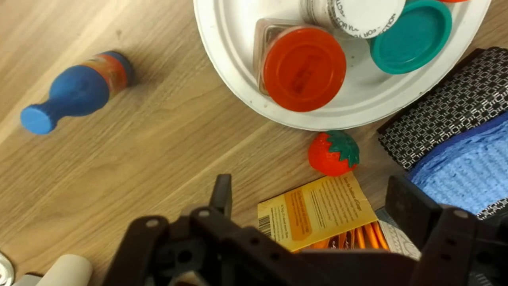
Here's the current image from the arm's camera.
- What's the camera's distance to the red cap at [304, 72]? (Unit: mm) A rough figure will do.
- 150 millimeters
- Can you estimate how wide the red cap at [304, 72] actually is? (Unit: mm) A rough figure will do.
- 43 millimeters
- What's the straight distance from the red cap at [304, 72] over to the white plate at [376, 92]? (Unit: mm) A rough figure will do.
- 137 millimeters
